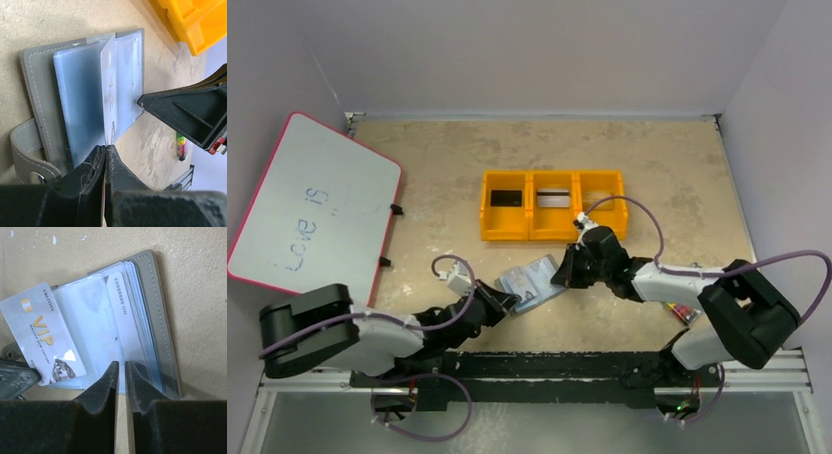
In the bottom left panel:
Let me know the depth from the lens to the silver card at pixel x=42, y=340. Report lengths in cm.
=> 18.0cm
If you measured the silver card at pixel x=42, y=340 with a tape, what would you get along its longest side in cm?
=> 8.3cm
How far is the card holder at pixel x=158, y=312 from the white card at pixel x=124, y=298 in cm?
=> 2.5cm
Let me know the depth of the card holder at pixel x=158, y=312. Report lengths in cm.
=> 13.0cm
